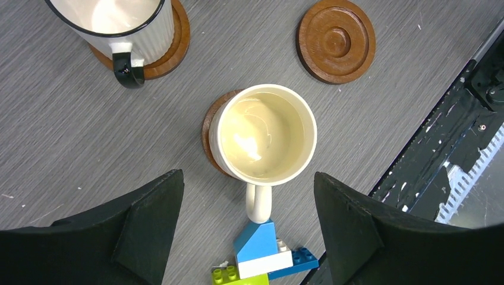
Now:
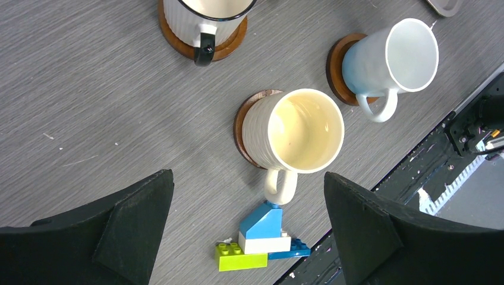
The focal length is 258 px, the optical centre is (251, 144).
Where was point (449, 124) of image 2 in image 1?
[469, 77]
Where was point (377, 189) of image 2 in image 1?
[390, 172]
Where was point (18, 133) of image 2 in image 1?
out of view
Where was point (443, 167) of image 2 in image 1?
[471, 130]
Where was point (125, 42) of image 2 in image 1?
[62, 80]
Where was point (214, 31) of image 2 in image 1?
[128, 48]
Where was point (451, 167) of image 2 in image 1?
[482, 127]
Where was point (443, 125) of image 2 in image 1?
[462, 79]
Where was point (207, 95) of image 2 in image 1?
[165, 114]
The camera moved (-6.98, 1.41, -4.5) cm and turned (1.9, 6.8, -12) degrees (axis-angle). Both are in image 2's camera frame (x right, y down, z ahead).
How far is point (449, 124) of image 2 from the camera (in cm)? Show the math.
Match in image 1: (469, 77)
Lens distortion: small
Corrected for the turn = (469, 77) rotated by (-1.9, -6.8, 12) degrees = (428, 131)
Parallax in x = 428 - 449 = -21 px
Pixels from centre = 428 - 251 = 177 px
Depth = (focal length · move right - pixels from centre · move ahead) / parallax = (258 · (-6.98) - 177 · (-4.5)) / (-21) = (-1800.84 - (-796.5)) / (-21) = -1004.34 / (-21) = 47.8 cm
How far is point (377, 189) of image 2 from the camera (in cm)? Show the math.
Match in image 1: (390, 172)
Lens distortion: small
Corrected for the turn = (390, 172) rotated by (-1.9, -6.8, 12) degrees = (344, 203)
Parallax in x = 344 - 377 = -33 px
Pixels from centre = 344 - 251 = 93 px
Depth = (focal length · move right - pixels from centre · move ahead) / parallax = (258 · (-6.98) - 93 · (-4.5)) / (-33) = (-1800.84 - (-418.5)) / (-33) = -1382.34 / (-33) = 41.9 cm
